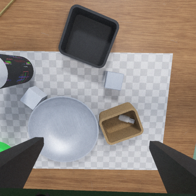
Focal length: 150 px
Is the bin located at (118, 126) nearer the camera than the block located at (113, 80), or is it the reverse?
The block.

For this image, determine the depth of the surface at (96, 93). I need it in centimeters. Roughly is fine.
41 cm.

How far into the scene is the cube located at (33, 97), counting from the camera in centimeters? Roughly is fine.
37 cm.

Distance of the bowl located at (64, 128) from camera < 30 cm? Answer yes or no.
No.

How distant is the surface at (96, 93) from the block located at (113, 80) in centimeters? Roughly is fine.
7 cm.

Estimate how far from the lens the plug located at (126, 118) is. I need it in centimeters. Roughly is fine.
41 cm.

